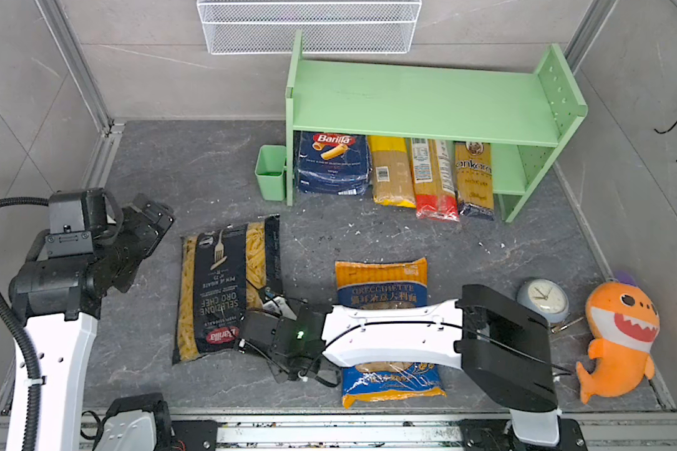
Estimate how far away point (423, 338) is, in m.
0.495
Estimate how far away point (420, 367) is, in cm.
78.9
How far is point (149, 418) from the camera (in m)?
0.638
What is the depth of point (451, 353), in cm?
47.1
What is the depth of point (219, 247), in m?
0.900
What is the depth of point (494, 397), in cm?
49.1
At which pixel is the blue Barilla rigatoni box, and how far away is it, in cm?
(336, 163), 90.0 cm
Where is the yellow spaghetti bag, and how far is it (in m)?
(390, 156), 0.955 m
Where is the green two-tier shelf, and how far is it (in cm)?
(506, 109), 92.1 cm
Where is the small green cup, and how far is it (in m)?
(270, 168), 1.090 m
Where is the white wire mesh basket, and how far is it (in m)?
(340, 17), 0.900 m
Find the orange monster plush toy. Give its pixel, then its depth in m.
(623, 317), 0.801 m
